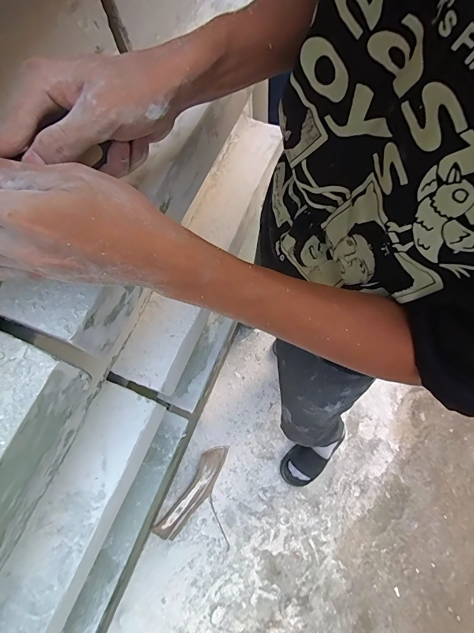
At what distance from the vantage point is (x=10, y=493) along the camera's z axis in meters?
0.291

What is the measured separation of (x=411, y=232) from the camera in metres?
0.247

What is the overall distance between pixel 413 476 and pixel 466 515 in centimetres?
18.7

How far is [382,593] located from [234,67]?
142.2 centimetres

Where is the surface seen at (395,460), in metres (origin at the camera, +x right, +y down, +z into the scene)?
(0.564, 0.510, 1.225)

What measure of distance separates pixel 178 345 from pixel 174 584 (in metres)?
0.969

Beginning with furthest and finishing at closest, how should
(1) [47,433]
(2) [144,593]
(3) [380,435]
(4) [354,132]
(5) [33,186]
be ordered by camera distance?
(3) [380,435] > (2) [144,593] > (1) [47,433] > (4) [354,132] > (5) [33,186]

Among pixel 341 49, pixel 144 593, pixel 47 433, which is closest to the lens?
pixel 341 49

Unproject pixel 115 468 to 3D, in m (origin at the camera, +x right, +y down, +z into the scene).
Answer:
(-0.181, 0.227, 0.516)

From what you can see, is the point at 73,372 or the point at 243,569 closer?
the point at 73,372

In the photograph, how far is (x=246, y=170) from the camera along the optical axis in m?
0.695

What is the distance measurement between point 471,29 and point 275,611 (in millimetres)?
1411

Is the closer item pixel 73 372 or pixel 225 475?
pixel 73 372

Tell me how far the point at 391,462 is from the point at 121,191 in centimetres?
132.3

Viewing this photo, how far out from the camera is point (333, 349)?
279 millimetres

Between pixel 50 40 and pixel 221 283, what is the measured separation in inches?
9.61

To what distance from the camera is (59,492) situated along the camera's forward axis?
50.6cm

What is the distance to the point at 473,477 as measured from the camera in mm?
1174

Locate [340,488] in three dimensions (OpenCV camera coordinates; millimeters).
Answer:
(362, 598, 1202)

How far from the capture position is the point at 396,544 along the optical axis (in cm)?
113.4

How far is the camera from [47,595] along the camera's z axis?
1.501 ft

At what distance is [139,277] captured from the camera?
9.23 inches
